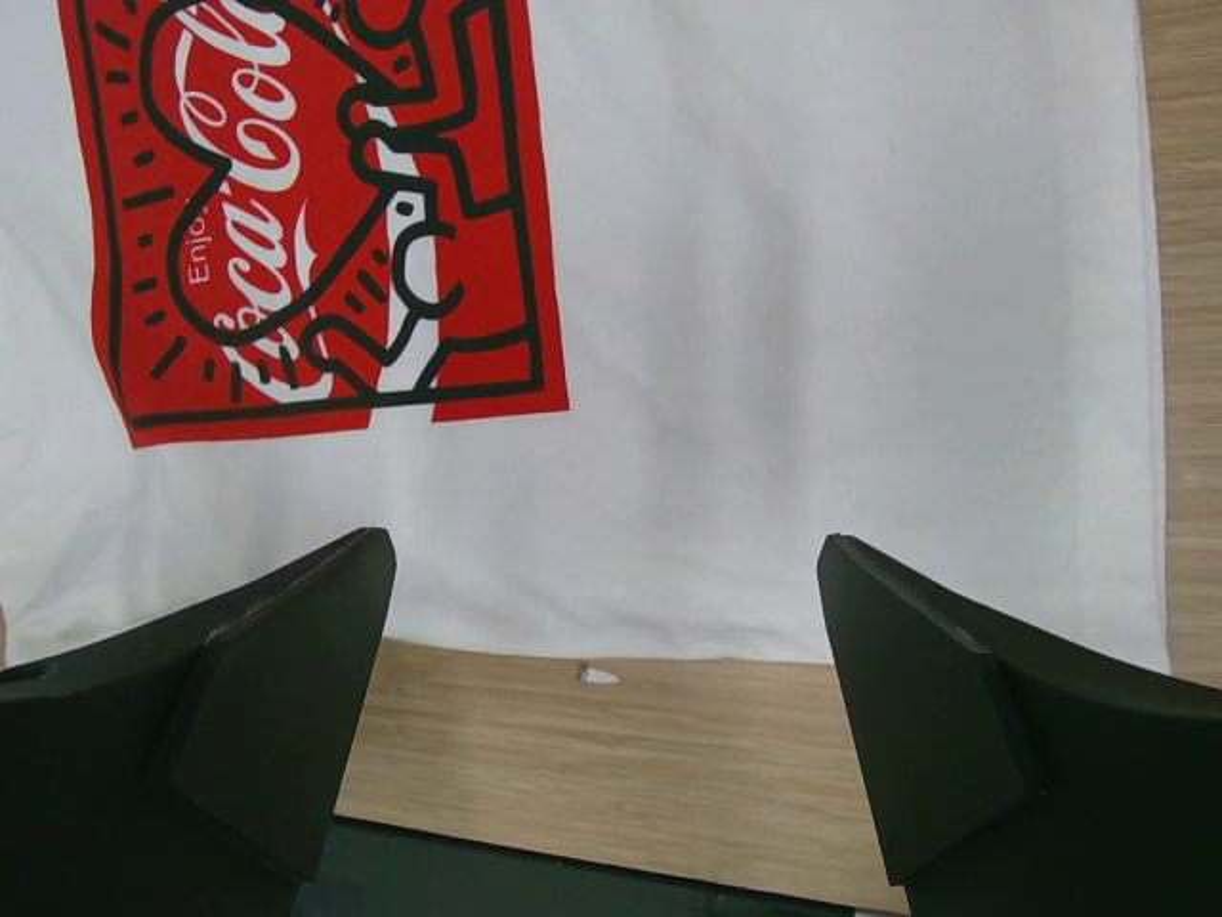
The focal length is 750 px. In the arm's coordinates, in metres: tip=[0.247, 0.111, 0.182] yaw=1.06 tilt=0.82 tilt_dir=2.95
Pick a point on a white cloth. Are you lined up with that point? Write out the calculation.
White cloth: pixel (860, 276)
Where the gripper would land if it went straight down: (736, 462)
Offset right in the picture ≈ 0.046 m
Offset up in the picture ≈ 0.073 m
Picture right, in the arm's axes = (cos(yaw), sin(yaw)) = (cos(1.06), sin(1.06)) = (0.489, 0.872)
Picture up, in the arm's axes = (-sin(yaw), cos(yaw)) = (-0.872, 0.489)
Move = offset right * picture right + offset up * picture up = 0.046 * (0.489, 0.872) + 0.073 * (-0.872, 0.489) = (-0.041, 0.076) m
Target = tip + move = (0.247, 0.111) + (-0.041, 0.076) = (0.206, 0.187) m
Distance to move = sqrt((-0.041)^2 + 0.076^2) = 0.086 m
Lined up (within 0.02 m)? 0.086 >= 0.02, so no
